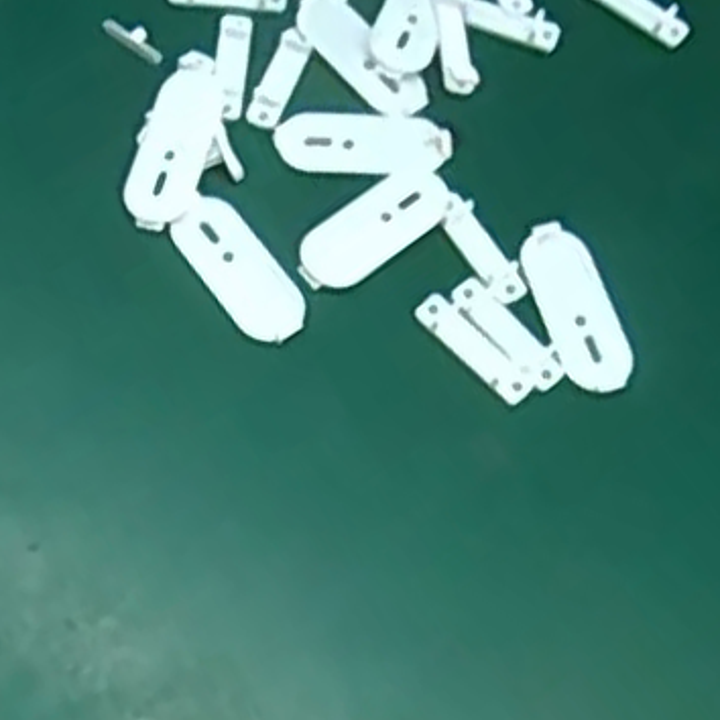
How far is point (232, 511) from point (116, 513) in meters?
0.03

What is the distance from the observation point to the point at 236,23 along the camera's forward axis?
0.39 m

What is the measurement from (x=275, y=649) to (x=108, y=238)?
122 mm

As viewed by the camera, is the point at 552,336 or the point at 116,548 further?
the point at 552,336

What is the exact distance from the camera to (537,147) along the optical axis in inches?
15.26

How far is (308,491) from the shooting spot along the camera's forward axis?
1.114ft

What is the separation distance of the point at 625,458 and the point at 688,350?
0.04 meters

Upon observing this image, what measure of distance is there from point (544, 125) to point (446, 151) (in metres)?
0.03

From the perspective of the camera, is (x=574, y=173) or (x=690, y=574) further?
(x=574, y=173)

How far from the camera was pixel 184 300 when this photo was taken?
35.4 cm

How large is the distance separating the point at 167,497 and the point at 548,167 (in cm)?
14.9

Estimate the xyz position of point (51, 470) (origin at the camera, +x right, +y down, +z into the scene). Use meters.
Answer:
(-0.080, 0.029, 0.332)

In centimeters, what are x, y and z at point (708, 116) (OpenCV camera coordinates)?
(10.6, -7.4, 40.3)

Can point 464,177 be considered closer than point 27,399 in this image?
No

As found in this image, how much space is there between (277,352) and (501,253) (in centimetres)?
7.0

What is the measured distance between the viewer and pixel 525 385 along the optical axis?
1.170ft

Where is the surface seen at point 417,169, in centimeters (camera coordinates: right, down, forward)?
(1.7, -5.5, 37.8)

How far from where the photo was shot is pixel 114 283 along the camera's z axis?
0.36 m

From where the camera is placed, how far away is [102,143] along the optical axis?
1.211 feet

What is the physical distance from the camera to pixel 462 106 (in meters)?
0.39

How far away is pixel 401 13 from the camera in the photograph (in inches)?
15.64
